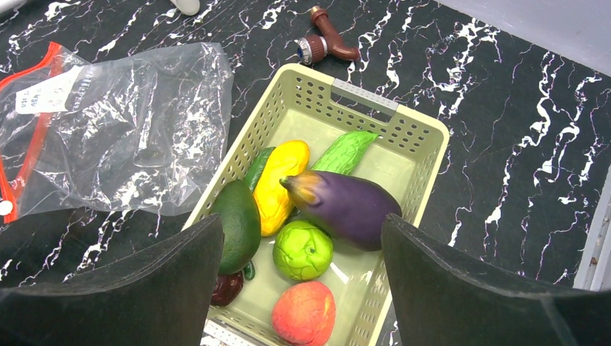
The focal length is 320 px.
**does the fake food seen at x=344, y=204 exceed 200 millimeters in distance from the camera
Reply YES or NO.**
YES

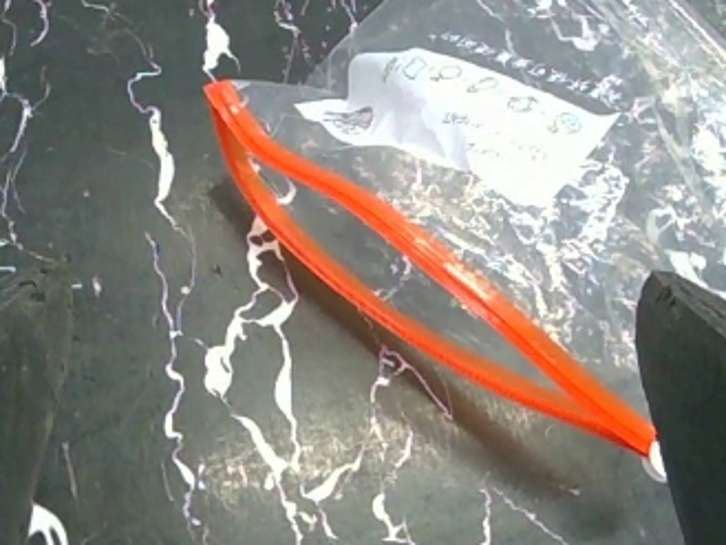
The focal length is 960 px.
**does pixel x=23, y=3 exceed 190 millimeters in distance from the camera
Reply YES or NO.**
YES

